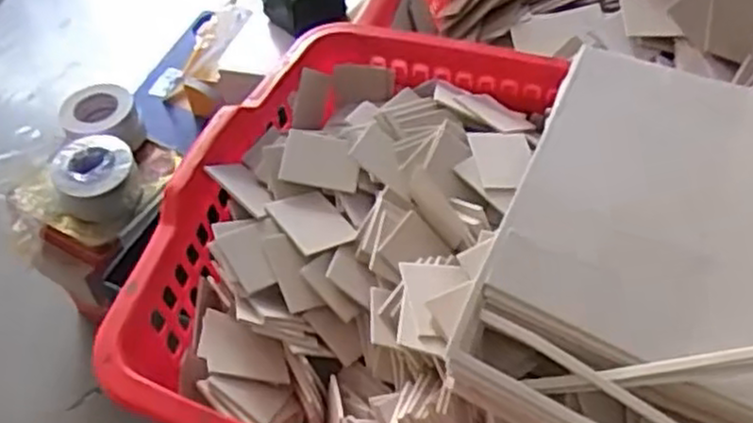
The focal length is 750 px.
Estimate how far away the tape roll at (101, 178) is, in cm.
126.1
